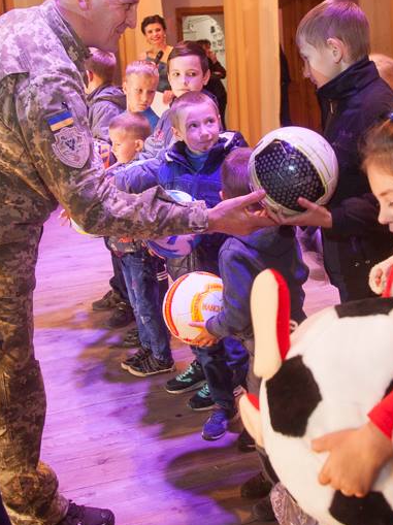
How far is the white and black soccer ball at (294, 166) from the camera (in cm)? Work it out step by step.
Edge pixels: (292, 126), (292, 216)
Real span ≈ 25.7 cm
Span in the image = 216 − 126 = 90 px
Focal length ≈ 670 px
Depth = focal length × real span ÷ span in the image = 670 × 25.7 ÷ 90 = 191.3 cm
